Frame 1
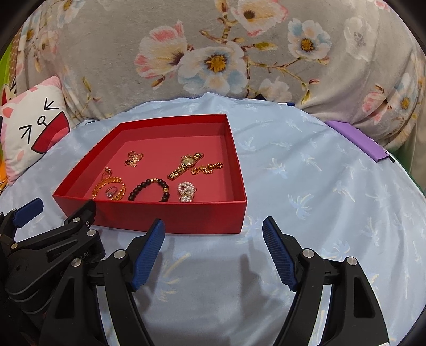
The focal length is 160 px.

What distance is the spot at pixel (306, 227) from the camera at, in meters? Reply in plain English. Seen from the camera, the spot at pixel (306, 227) lies at a depth of 0.166 metres.
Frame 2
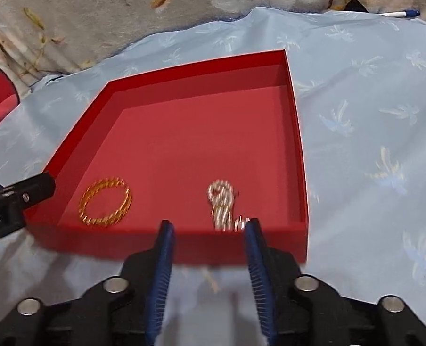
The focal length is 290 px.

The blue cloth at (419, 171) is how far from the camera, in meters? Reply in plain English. The distance between the lens and the blue cloth at (419, 171) is 0.209 metres.
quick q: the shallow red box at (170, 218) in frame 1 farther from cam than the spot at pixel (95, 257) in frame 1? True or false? True.
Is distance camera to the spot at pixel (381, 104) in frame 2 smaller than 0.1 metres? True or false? False.
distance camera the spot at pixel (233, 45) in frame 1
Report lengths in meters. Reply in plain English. Along the camera's viewing axis, the spot at pixel (233, 45) in frame 1 is 0.373 metres out.
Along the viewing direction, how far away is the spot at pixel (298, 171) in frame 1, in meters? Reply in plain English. Seen from the camera, the spot at pixel (298, 171) in frame 1 lies at a depth of 0.252 metres.
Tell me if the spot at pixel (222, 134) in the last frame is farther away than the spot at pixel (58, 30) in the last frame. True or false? False.
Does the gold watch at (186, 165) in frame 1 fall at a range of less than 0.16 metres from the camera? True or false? False.
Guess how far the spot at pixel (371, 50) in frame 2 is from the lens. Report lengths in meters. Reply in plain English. The z-distance from the camera to the spot at pixel (371, 50) in frame 2 is 0.327 metres.
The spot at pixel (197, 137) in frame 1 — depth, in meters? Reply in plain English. The range from the camera to the spot at pixel (197, 137) in frame 1 is 0.338 metres.
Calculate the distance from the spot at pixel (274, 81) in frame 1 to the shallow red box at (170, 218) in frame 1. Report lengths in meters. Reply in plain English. Taking depth into account, the spot at pixel (274, 81) in frame 1 and the shallow red box at (170, 218) in frame 1 are 0.538 metres apart.
